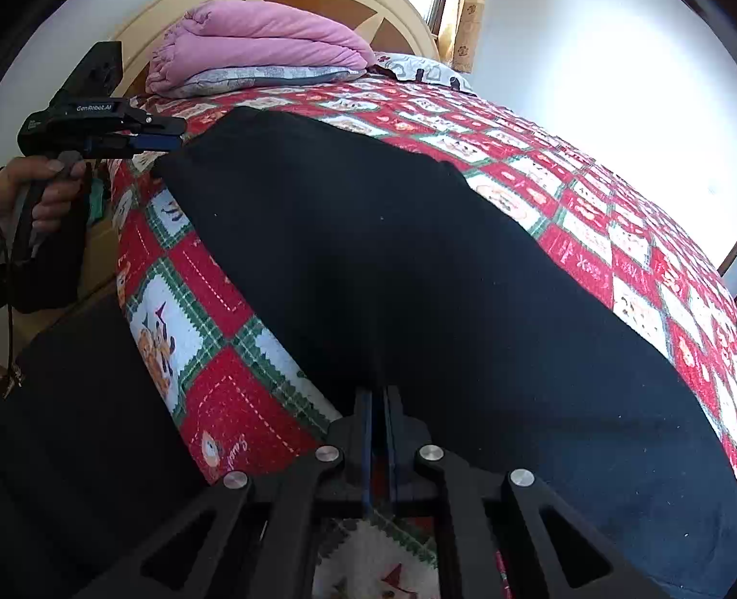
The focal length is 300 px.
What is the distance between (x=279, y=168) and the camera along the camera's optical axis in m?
0.18

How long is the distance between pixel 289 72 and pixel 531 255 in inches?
27.15

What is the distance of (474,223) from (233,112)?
0.28 metres

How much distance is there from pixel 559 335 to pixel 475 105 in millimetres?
996

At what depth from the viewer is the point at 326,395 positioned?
0.12 m

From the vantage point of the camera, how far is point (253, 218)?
0.17 m

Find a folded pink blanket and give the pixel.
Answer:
(268, 38)

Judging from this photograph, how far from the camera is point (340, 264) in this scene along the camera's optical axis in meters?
0.15

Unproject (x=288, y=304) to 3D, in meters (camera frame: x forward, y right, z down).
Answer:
(0.145, -0.040, 0.002)

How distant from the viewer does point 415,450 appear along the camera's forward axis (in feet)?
0.25

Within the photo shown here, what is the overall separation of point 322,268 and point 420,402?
8.0 cm

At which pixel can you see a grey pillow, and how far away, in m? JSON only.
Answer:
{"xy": [254, 77], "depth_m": 0.463}

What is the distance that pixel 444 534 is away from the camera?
0.05 metres

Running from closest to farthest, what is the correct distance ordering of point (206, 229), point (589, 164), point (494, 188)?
point (206, 229), point (494, 188), point (589, 164)

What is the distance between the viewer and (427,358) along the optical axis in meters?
0.12

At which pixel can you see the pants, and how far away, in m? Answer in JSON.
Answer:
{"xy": [417, 274], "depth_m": 0.145}

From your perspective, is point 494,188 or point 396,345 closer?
point 396,345

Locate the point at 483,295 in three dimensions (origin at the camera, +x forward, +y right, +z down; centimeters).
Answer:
(14.0, 5.7, -0.2)

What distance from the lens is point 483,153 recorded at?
13.52 inches

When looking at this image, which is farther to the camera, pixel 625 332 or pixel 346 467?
pixel 625 332
